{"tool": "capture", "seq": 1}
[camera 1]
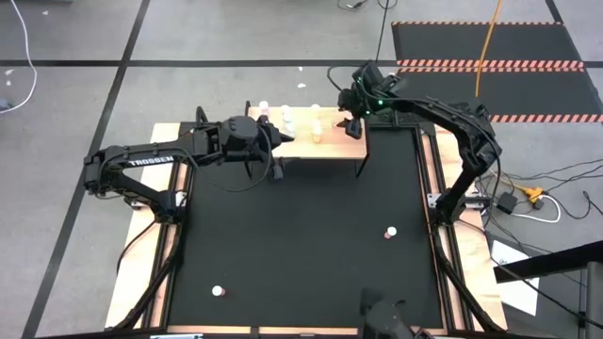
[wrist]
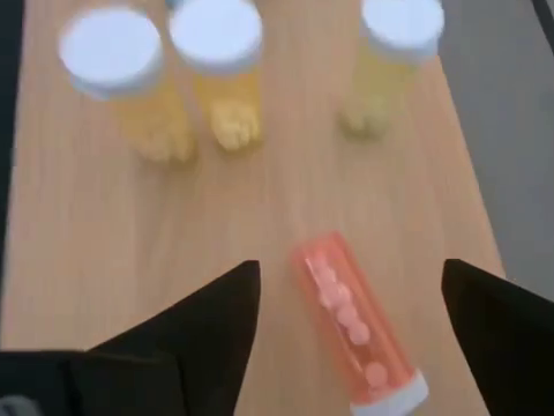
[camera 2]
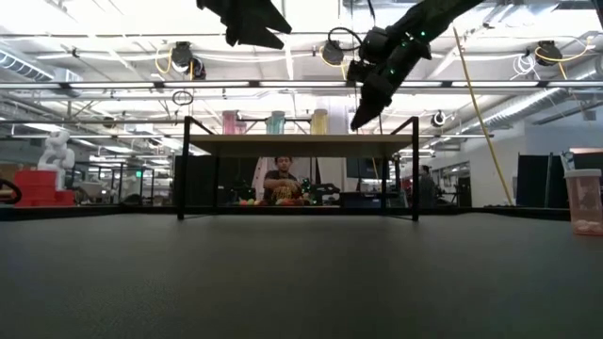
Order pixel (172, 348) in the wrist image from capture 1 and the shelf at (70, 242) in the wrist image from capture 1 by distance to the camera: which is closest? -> pixel (172, 348) in the wrist image from capture 1
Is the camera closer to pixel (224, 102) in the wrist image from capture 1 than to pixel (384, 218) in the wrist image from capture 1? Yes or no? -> Yes.
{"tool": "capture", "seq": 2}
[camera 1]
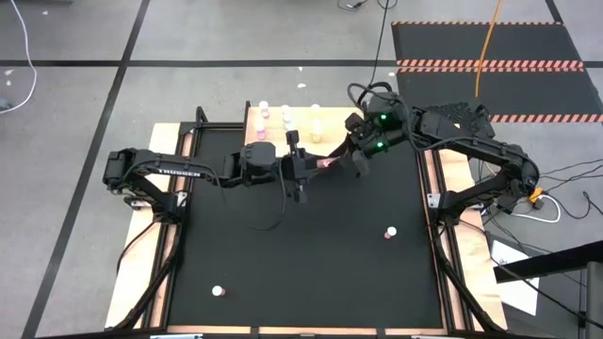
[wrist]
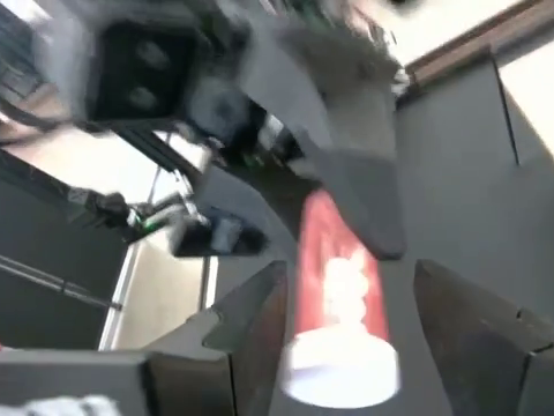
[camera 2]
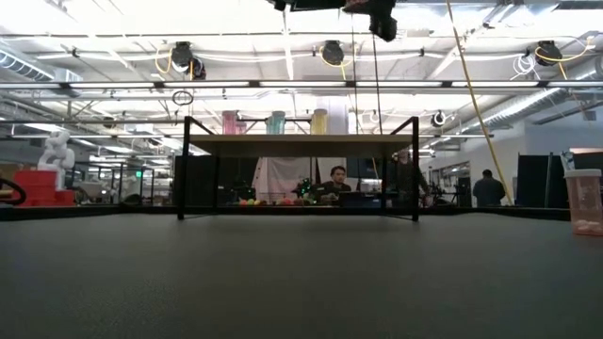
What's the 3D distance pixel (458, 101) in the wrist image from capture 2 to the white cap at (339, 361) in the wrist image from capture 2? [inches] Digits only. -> 22.2
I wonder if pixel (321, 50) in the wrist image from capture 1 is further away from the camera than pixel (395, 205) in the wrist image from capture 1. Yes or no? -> Yes.
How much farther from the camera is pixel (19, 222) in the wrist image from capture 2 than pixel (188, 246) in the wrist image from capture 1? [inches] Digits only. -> 82.0
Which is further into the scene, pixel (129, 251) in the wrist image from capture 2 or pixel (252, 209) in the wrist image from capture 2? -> pixel (129, 251) in the wrist image from capture 2
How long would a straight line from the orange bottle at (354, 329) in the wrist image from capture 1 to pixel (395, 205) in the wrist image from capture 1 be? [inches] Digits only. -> 2.2
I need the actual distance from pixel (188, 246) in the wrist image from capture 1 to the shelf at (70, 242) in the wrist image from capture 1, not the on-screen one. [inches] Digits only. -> 1.9
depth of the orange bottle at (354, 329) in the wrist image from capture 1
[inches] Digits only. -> 5.7
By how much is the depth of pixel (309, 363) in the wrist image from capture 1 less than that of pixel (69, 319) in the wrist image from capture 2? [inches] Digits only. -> 83.2
